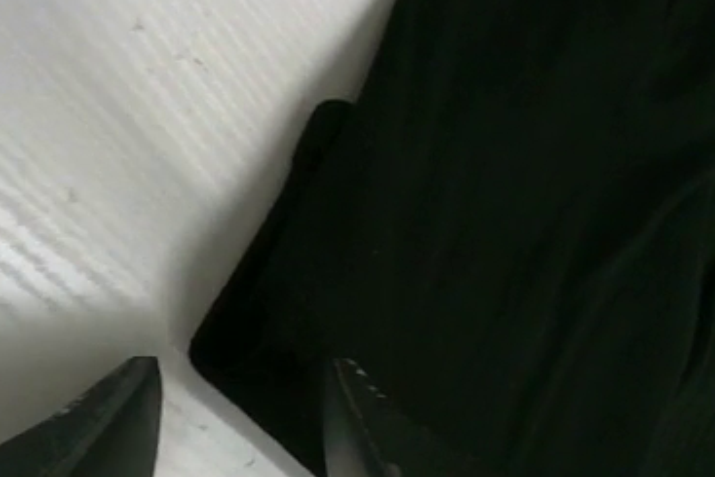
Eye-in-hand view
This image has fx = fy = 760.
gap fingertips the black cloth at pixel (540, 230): 14.3 cm
